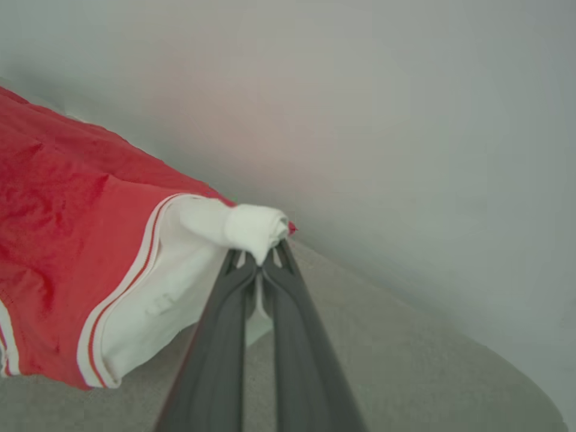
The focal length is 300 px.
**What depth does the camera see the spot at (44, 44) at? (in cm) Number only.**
46.5

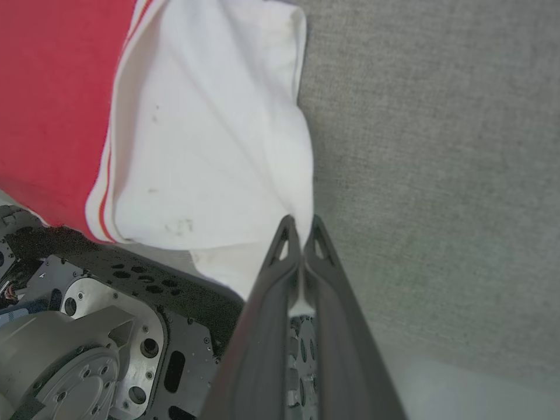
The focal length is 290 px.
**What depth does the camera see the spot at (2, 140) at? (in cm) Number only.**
17.7

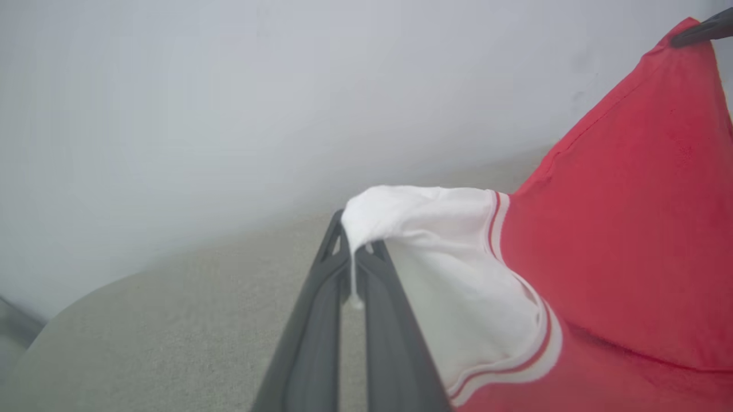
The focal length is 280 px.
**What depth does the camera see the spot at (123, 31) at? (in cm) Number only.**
38.6

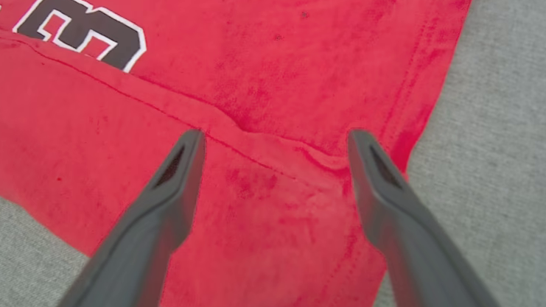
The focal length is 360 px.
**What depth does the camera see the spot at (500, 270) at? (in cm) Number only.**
14.6

